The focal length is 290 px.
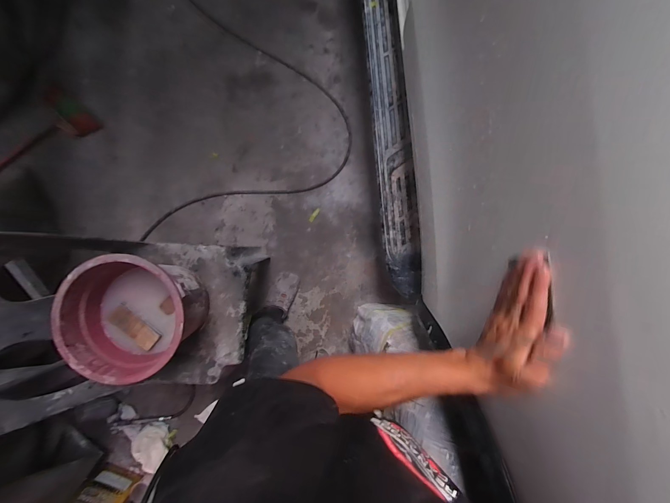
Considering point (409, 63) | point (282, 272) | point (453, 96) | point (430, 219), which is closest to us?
point (453, 96)

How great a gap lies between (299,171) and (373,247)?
0.501 m

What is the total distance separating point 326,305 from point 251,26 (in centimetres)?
136.9

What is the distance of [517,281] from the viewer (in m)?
0.336

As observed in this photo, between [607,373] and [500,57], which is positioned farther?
[500,57]

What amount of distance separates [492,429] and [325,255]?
100.7 cm

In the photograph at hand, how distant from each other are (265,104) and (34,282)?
1.076 meters

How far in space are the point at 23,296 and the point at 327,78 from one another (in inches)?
53.67

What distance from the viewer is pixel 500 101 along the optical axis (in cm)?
39.7

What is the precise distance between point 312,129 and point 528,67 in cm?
113.6

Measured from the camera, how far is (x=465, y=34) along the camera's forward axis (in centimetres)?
46.1

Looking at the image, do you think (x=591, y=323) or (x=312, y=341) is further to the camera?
(x=312, y=341)

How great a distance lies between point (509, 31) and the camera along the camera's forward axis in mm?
370

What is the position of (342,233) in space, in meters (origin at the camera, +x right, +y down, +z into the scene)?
(0.035, -0.085, 1.367)

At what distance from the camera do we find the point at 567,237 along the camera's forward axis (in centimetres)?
28.2

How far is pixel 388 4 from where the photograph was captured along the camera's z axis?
95.6 centimetres

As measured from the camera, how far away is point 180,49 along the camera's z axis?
1.347 m

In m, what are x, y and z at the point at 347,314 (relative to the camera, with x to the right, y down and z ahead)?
(0.061, 0.297, 1.372)

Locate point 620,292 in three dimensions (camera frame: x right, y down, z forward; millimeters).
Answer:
(235, 34, 239)

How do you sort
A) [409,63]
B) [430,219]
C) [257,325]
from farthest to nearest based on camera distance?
[257,325] → [409,63] → [430,219]

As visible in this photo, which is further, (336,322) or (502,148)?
(336,322)

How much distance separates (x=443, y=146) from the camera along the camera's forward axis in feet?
1.884

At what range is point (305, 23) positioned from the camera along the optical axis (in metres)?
1.401
